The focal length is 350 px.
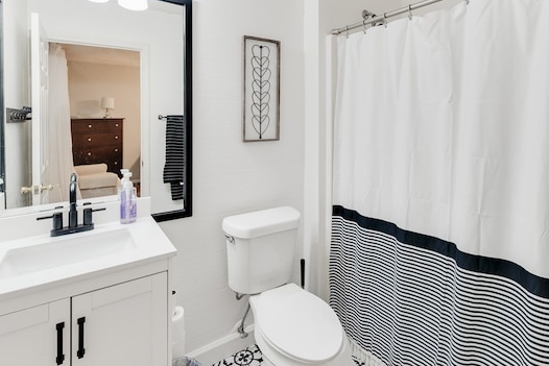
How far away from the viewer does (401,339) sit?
66.7 inches

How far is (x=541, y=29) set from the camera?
3.70ft

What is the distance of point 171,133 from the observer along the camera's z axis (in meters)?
1.70

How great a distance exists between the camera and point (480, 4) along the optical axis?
1.28m

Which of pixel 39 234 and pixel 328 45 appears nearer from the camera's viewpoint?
pixel 39 234

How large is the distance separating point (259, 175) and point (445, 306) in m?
1.12

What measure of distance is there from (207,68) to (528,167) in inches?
57.0

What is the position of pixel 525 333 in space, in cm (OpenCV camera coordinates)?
(89, 53, 121)

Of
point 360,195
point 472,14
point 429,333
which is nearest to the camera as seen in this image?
point 472,14

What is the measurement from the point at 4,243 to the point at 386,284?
5.39 ft

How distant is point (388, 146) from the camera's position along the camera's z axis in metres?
1.73

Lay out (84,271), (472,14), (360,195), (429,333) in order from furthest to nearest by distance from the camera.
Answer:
(360,195) > (429,333) > (472,14) > (84,271)

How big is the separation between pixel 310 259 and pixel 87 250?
126 cm

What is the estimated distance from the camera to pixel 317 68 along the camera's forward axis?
200 centimetres

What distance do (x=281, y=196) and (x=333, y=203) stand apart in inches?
12.3

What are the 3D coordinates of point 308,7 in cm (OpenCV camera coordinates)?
(20, -102, 203)

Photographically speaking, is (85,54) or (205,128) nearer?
(85,54)

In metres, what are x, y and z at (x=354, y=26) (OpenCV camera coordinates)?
(0.42, -0.82, 1.82)

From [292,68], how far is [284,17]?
0.28 meters

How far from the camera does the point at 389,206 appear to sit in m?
1.75

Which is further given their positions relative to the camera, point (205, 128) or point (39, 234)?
point (205, 128)

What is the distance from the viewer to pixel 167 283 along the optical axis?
4.07ft

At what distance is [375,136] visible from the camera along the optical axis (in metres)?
1.79
